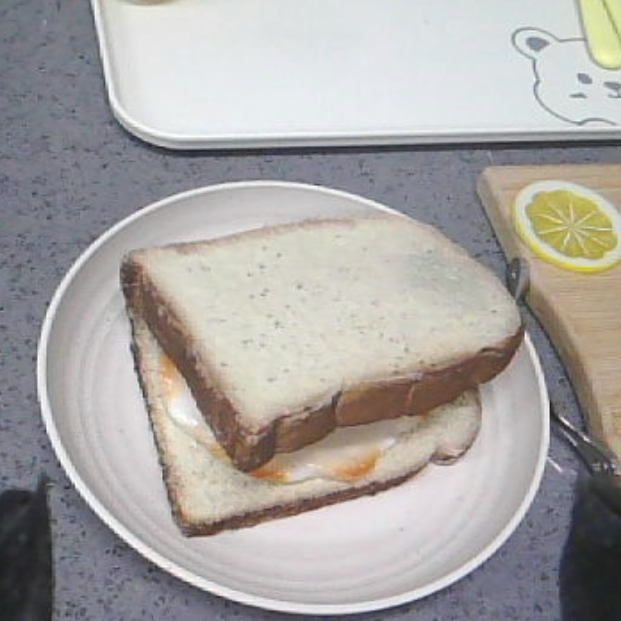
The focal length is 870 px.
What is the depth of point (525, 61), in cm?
53.6
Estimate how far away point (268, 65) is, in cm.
48.6
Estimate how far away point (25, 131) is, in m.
0.423
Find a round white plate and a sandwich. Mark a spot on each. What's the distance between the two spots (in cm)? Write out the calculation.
Round white plate: pixel (393, 546), depth ≈ 32.3 cm
Sandwich: pixel (313, 357), depth ≈ 30.4 cm
Offset across the image ≈ 7.6 cm
Depth offset = 32.3 − 30.4 = 1.9 cm
Total distance = √(offset across the image² + depth offset²) = √(7.6² + 1.9²) = 7.8 cm
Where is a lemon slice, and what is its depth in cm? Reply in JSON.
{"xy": [566, 223], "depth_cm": 43.0}
